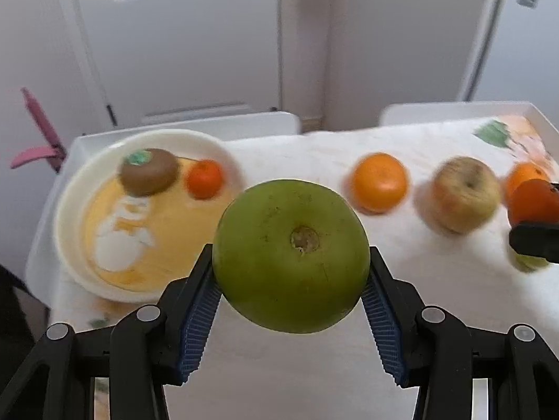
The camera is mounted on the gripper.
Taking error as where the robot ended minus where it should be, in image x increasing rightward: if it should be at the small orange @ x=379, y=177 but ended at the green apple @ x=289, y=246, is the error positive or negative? Negative.
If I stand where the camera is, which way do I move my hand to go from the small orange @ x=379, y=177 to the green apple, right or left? Left.
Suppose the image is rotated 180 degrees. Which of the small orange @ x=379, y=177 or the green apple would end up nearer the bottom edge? The small orange.
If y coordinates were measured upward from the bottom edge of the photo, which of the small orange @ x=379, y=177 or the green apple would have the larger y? The small orange.
